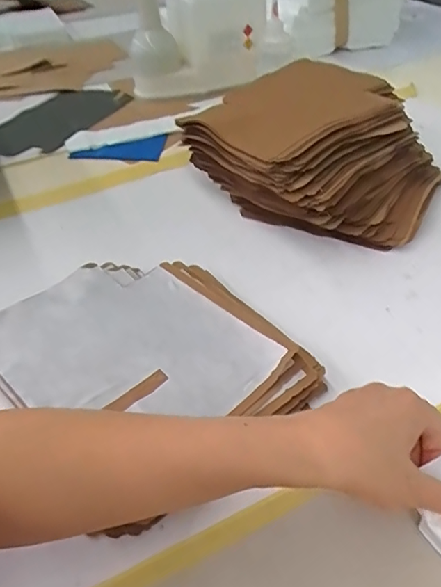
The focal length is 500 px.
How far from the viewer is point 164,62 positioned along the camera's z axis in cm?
87.1

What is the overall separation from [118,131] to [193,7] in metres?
0.267

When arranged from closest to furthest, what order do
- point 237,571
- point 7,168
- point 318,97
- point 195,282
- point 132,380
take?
1. point 237,571
2. point 132,380
3. point 195,282
4. point 318,97
5. point 7,168

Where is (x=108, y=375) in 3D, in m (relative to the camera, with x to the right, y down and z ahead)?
(-0.095, 0.070, 0.431)

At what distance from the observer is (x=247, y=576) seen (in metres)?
0.328

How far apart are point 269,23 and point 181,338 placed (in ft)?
2.073

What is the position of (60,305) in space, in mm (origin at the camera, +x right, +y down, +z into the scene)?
(-157, 12, 496)

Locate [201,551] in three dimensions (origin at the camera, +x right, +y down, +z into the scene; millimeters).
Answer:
(-13, 172, 338)

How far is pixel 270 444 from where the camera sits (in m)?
0.279

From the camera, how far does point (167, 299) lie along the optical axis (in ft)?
1.611

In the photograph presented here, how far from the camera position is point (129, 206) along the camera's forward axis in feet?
2.422

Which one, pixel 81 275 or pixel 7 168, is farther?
pixel 7 168

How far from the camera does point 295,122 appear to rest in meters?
0.618

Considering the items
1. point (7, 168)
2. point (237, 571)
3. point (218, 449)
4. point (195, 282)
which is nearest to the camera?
point (218, 449)

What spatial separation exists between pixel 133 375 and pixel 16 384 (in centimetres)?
9.8

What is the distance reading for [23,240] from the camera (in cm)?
70.9

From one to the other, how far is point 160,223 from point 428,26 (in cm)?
98.8

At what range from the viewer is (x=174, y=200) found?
0.770m

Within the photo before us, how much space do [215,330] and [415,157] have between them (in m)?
0.360

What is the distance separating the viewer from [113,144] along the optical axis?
0.772 m

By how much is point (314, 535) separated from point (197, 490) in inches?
4.03

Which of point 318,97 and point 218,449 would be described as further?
point 318,97

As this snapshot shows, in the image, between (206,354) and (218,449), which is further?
(206,354)
